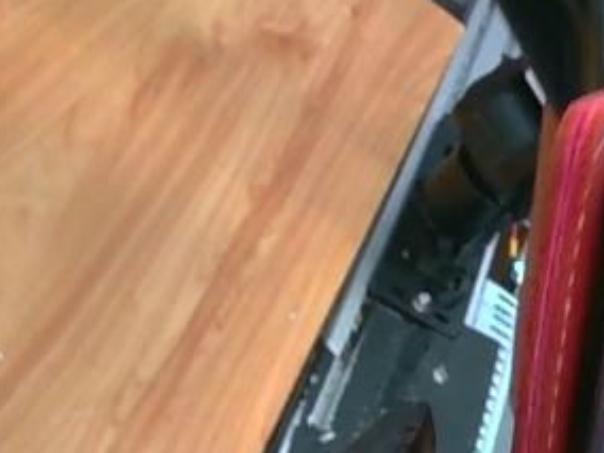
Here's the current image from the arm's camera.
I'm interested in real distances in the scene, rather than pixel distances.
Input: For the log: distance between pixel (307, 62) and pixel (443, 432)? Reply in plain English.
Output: It's about 29.1 centimetres.
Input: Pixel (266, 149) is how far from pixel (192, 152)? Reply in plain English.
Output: ~5.3 centimetres
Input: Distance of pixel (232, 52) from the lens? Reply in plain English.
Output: Roughly 67.3 centimetres from the viewpoint.
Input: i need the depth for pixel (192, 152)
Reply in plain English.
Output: I'd say 60.8 centimetres.
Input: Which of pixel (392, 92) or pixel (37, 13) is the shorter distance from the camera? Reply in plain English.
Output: Pixel (37, 13), I think.
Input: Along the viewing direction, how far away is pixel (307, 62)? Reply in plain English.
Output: Around 70.0 centimetres.
